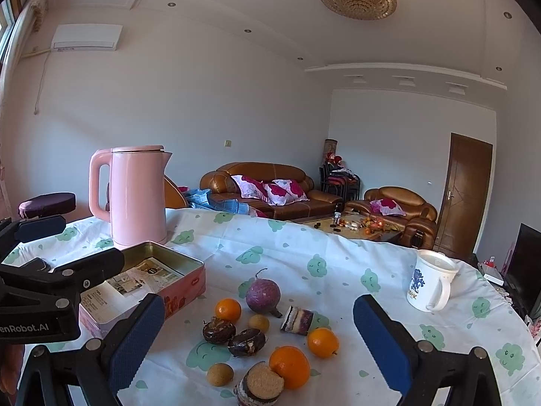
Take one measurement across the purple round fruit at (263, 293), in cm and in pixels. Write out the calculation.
Physical span ≈ 4.8 cm
Opposite edges: (246, 295), (280, 292)
Apparent span = √((280 - 246)² + (295 - 292)²) = 34 px
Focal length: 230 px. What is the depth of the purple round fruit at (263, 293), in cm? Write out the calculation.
Depth = focal length × physical span / apparent span = 230 × 4.8 / 34 = 32.5 cm
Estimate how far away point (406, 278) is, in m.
0.423
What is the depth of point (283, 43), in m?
2.647
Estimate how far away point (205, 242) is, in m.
0.530
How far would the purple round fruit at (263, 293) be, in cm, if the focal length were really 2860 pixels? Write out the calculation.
Depth = focal length × physical span / apparent span = 2860 × 4.8 / 34 = 403.8 cm
